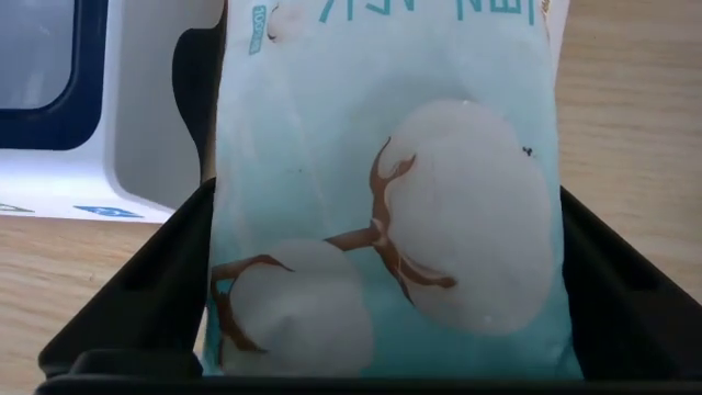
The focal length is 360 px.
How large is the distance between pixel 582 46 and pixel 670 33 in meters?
0.038

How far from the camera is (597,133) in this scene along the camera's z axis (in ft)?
0.512

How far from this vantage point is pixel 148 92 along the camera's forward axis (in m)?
0.111

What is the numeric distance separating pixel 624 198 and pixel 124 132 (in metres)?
0.190

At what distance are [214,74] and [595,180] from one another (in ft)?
0.552

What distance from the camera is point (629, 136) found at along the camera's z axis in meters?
0.155

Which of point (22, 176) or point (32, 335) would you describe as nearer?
point (22, 176)

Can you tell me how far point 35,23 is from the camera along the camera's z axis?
106mm

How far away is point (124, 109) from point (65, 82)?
0.019 m

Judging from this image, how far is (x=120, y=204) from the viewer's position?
0.116 meters

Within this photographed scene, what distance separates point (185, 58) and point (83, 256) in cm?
10.5

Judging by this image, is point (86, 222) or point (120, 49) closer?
point (120, 49)

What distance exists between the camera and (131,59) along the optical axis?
0.104 m

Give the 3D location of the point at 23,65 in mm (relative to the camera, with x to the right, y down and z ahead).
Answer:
(-96, -39, 106)

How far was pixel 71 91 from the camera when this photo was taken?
0.100 meters

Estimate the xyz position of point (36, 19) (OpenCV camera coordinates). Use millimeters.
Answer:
(-92, -52, 106)

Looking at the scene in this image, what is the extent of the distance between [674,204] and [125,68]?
8.31 inches

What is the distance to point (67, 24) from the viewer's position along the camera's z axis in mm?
104

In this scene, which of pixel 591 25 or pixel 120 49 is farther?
pixel 591 25

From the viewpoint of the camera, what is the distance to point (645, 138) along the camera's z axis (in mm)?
155

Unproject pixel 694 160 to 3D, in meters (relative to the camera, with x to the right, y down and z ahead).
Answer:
(0.148, -0.015, 0.152)
